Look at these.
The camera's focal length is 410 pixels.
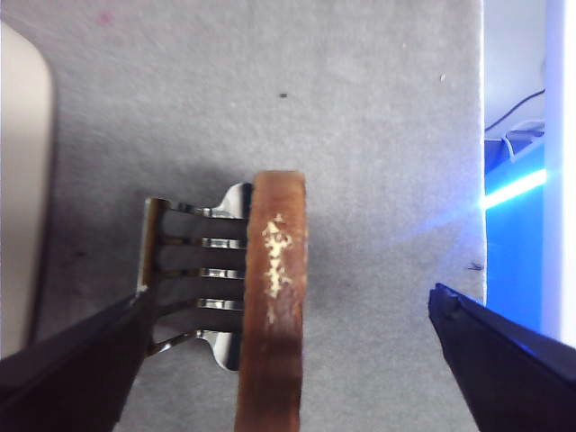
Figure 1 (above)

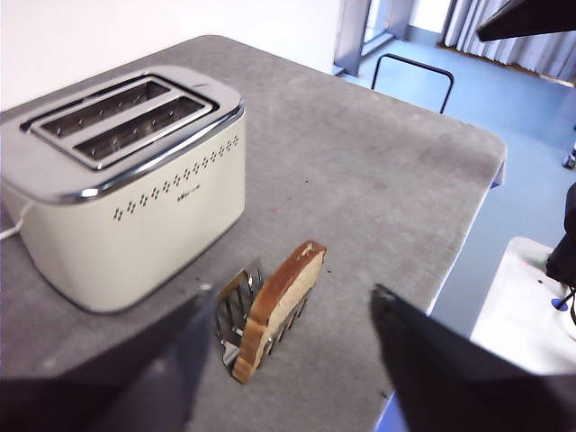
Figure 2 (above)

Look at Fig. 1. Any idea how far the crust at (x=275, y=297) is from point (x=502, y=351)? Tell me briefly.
About 2.3 inches apart.
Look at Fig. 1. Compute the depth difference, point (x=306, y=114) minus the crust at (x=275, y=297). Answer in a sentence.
My estimate is 6.0 inches.
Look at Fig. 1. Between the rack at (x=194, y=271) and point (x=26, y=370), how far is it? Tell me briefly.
Roughly 7.7 inches.
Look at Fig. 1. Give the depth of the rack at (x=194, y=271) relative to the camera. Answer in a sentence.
It's 10.2 inches away.
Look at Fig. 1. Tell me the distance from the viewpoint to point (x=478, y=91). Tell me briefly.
Depth: 10.3 inches.
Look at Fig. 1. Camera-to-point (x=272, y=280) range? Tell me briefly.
About 4.6 inches from the camera.
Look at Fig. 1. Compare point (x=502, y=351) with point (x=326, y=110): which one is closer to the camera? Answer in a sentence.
Point (x=502, y=351) is nearer.
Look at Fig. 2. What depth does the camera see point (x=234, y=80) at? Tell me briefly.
Estimated at 35.6 inches.
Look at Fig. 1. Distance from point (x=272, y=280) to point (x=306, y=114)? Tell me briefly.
Approximately 6.8 inches.
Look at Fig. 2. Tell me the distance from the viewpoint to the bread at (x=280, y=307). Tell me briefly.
13.5 inches, roughly.
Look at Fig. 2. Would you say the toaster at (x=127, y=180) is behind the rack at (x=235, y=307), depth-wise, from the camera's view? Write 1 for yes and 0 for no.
0
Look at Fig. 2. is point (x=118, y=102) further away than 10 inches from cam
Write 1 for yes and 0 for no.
1
